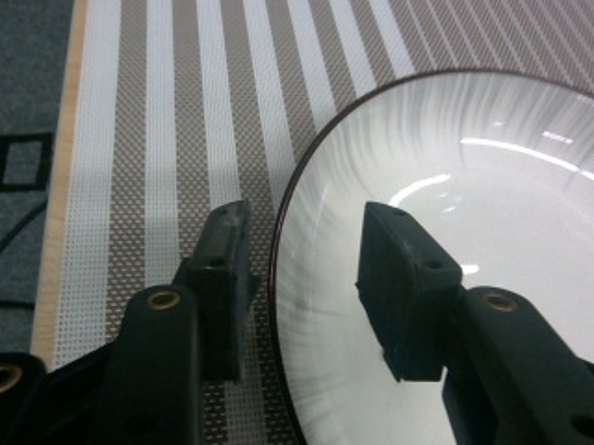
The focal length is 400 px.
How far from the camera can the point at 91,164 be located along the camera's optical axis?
140mm

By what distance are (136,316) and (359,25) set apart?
0.19 m

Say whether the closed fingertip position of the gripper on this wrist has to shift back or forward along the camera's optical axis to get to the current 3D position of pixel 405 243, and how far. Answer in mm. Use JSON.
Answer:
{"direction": "back", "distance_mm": 30}

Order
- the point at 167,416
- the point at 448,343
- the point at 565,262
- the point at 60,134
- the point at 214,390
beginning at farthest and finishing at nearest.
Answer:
the point at 565,262 → the point at 60,134 → the point at 214,390 → the point at 448,343 → the point at 167,416

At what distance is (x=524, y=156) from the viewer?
0.17 m

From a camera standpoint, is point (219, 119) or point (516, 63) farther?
point (516, 63)

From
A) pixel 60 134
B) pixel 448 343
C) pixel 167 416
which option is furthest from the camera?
pixel 60 134

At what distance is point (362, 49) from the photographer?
0.651ft

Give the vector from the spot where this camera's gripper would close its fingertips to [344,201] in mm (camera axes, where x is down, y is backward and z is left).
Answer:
(-15, -27, -14)

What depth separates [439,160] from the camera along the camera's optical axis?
16.4 cm

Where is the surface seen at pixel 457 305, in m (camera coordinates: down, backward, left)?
(0.015, -0.074, -0.029)

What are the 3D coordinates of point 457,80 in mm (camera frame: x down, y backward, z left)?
(-53, -153, -59)

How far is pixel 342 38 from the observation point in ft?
0.65

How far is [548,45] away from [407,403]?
21.5cm

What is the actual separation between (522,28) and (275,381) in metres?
0.23

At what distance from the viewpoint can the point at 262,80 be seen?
0.575 feet

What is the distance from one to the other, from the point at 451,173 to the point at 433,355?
106 mm

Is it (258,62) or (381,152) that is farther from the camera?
(258,62)

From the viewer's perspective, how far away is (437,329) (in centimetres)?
7.7

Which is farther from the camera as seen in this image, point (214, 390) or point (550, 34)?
point (550, 34)

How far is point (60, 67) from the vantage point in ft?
3.00

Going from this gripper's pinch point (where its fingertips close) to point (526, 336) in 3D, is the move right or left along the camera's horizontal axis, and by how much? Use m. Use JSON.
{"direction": "right", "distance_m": 0.033}

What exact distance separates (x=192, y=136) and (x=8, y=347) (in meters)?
0.71

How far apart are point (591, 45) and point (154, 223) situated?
0.26 metres

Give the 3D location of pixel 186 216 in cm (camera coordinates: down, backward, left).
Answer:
(-0.2, -13.9, 3.9)

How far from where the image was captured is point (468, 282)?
0.15m

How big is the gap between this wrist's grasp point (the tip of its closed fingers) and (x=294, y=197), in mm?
15
